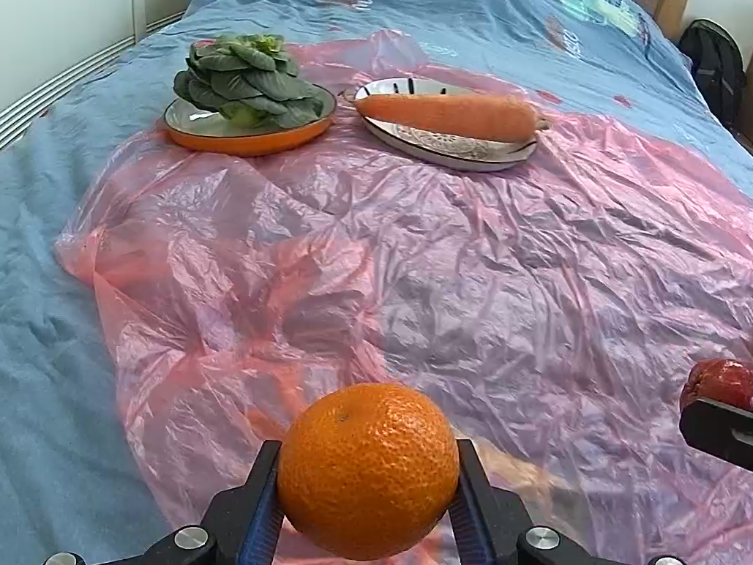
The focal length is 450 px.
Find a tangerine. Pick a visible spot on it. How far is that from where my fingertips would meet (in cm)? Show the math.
Where the fingertips would meet: at (362, 454), depth: about 13.1 cm
Tangerine: at (366, 475), depth: about 9.0 cm
Forward = object depth - fingertip depth = 9.0 - 13.1 = -4.1 cm
Right of the fingertips: about 0.1 cm
Down from the fingertips: about -0.6 cm
Total distance = sqrt(forward^2 + right^2 + down^2) = sqrt((-4.1)^2 + 0.1^2 + (-0.6)^2) = 4.1 cm
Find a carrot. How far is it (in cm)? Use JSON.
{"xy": [464, 115], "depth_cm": 38.3}
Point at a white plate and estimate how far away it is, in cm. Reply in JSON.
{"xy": [464, 154], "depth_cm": 37.8}
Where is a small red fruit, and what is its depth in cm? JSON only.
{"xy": [720, 379], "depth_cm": 12.5}
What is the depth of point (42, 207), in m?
0.294
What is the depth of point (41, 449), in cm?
18.2
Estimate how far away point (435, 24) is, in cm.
79.4
